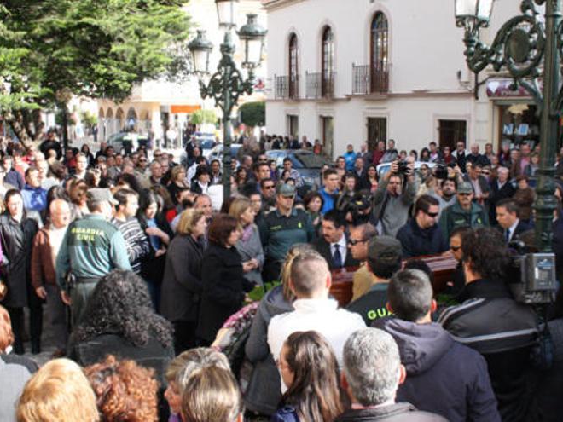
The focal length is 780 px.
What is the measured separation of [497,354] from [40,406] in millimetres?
2323

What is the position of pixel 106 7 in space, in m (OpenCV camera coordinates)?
(-3.62, -4.21, 16.19)

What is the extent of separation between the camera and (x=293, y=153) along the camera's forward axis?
875 inches

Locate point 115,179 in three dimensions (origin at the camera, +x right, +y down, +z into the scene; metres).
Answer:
(-2.50, -0.48, 11.84)

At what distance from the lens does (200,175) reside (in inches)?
491

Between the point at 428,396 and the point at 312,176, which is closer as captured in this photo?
the point at 428,396

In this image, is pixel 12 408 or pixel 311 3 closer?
pixel 12 408

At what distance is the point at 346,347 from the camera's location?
10.6ft

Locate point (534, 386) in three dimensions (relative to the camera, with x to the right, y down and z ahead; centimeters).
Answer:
(141, 98, 435)

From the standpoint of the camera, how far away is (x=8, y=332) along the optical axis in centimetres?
425

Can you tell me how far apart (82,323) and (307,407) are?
5.49 ft

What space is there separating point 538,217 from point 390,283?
87.8 inches

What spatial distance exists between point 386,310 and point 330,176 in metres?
5.95

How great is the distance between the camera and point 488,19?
726 cm

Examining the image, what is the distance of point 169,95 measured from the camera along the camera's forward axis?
5641 cm

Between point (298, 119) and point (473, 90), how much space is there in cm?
1335

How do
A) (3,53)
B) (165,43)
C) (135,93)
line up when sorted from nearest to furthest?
(3,53) → (165,43) → (135,93)

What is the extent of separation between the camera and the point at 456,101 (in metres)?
24.5

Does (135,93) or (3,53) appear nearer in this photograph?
(3,53)

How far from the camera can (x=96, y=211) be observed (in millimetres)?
6860

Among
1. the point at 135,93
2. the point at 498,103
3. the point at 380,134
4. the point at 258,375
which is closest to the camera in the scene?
the point at 258,375

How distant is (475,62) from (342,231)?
2057 millimetres

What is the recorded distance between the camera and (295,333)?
361 centimetres
